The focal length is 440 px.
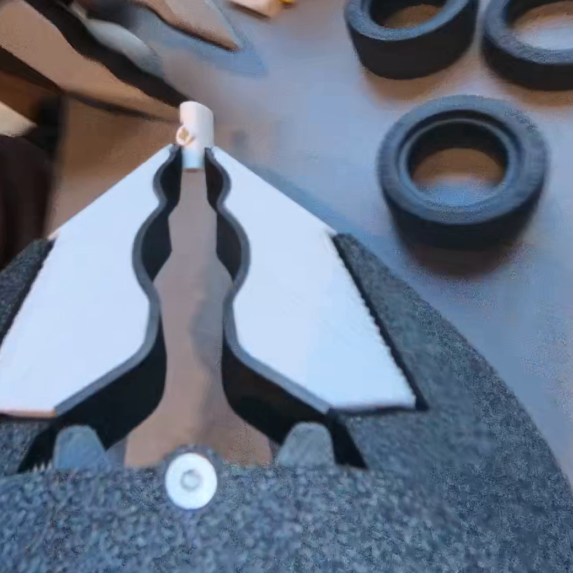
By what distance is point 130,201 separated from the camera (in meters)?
0.100

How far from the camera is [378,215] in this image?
0.530 ft

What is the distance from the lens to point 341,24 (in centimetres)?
18.2

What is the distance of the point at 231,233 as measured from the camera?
101mm

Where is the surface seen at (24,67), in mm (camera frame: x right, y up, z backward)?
(-114, 96, -162)

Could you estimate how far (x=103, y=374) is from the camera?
0.220ft

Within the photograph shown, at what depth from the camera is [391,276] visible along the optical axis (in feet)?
0.310

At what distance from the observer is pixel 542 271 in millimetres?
144

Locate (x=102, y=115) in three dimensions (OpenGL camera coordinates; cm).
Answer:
(-10.2, 9.6, -22.0)

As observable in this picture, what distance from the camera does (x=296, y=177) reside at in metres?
0.174

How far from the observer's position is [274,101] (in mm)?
185

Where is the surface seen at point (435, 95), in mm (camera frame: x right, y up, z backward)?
(52, 71, -163)
